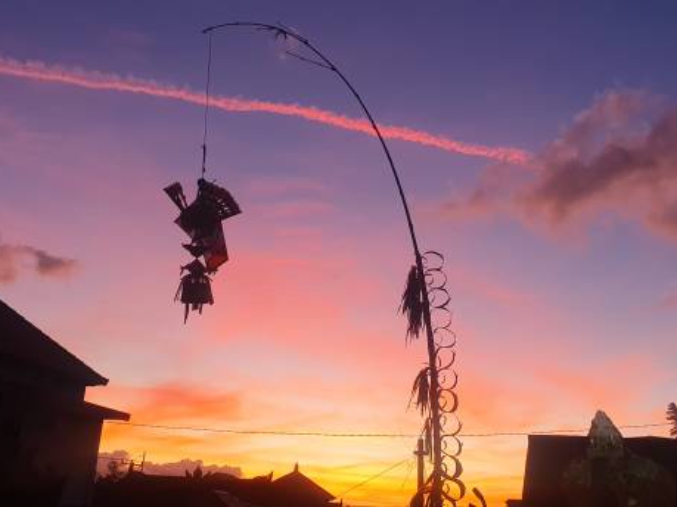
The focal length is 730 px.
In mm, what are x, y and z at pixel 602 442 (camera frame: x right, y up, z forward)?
(4313, -3097, 11962)

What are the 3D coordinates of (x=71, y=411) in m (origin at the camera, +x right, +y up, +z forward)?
(-6.37, -3.78, 17.21)

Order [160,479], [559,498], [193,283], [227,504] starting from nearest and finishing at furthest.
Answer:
1. [559,498]
2. [193,283]
3. [227,504]
4. [160,479]

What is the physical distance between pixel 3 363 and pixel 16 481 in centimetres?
540

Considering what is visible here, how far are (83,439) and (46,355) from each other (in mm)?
2539

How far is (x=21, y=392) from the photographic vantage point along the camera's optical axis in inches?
599

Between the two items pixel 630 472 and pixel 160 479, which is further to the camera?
pixel 160 479

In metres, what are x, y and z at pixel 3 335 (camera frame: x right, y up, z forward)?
(-8.77, -2.14, 18.85)

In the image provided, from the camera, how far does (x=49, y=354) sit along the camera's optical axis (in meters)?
20.2

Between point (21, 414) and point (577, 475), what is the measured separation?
13094 mm

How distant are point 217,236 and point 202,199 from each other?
789mm

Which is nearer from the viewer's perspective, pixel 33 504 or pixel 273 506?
pixel 33 504

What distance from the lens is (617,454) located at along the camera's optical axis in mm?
11644

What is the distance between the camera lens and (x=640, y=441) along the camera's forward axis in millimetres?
18355

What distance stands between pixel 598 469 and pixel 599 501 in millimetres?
894

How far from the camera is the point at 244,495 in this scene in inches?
2062

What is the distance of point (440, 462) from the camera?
911 cm

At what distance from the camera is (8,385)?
1474cm

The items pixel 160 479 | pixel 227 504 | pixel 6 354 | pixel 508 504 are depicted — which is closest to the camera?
pixel 6 354

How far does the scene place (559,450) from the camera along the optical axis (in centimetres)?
1794

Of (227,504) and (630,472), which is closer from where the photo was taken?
(630,472)

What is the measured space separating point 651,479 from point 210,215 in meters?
8.58

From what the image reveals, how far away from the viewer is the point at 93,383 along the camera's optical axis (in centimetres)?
2189
